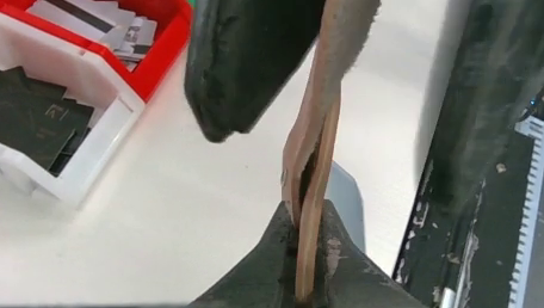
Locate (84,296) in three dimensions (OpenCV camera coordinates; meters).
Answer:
(-0.156, 0.119, 0.447)

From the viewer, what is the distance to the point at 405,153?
555mm

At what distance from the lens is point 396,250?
0.501m

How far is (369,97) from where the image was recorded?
22.99 inches

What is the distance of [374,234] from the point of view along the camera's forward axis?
50.6 centimetres

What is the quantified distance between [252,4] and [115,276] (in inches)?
16.60

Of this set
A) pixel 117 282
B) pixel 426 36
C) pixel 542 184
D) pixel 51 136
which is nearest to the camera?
pixel 117 282

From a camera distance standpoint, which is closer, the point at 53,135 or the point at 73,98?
the point at 53,135

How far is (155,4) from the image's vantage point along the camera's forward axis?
55.6cm

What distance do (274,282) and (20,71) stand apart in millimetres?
507

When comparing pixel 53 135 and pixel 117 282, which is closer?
pixel 117 282

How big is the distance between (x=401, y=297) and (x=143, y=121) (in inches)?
18.78

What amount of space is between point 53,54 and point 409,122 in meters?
0.371

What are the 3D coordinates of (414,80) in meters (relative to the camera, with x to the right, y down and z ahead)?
(0.171, -0.088, 0.605)

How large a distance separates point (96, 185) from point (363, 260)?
434 millimetres

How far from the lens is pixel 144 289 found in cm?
45.5

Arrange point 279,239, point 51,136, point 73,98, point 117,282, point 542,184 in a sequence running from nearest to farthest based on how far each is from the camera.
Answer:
point 279,239, point 117,282, point 51,136, point 73,98, point 542,184

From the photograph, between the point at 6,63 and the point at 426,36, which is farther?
the point at 426,36

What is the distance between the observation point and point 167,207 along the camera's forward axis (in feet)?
1.616

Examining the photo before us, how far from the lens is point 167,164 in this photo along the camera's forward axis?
1.682ft

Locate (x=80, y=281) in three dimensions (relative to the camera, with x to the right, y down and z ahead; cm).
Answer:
(-16.1, 10.7, 45.2)

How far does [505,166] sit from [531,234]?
0.081m

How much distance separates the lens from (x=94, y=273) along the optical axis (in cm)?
45.6
